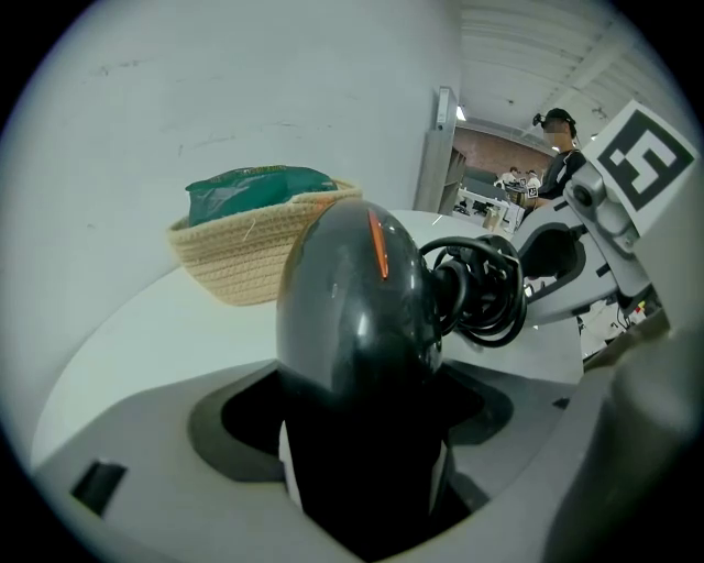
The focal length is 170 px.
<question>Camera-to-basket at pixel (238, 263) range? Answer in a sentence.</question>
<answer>It's 0.127 m away.</answer>
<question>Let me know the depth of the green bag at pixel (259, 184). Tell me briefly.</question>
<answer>Close to 0.125 m.</answer>
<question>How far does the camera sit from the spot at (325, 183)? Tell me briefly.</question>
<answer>0.173 m or so.</answer>
